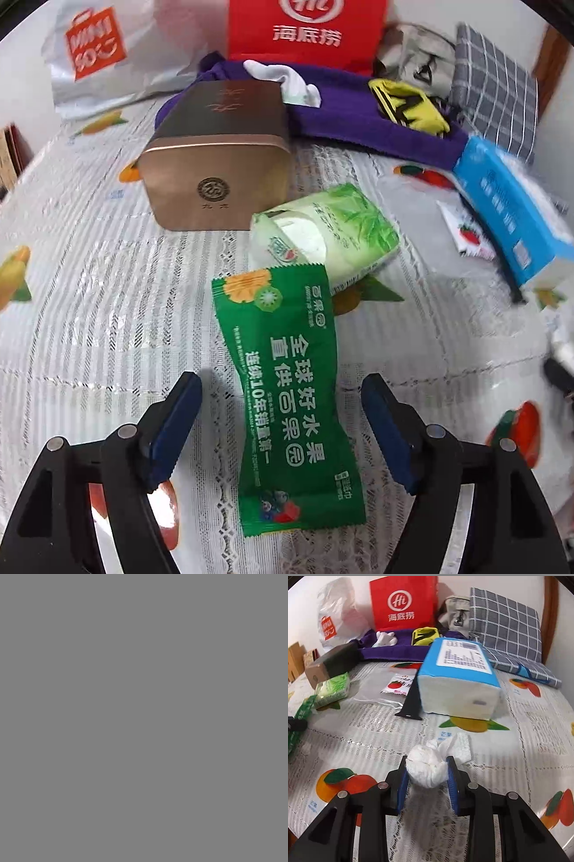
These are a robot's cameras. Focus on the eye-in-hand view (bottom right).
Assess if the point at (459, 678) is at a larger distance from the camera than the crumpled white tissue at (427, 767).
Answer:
Yep
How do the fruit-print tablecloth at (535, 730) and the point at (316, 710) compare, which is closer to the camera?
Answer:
The fruit-print tablecloth at (535, 730), by the look of it.
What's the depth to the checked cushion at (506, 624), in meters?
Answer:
Roughly 0.290 meters.
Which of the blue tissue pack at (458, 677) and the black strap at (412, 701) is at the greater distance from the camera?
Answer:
The black strap is further.
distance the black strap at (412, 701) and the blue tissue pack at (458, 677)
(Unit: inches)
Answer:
roughly 2.9 inches
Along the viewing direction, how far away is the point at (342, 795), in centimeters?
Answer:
The point at (342, 795) sits about 5.7 centimeters away.
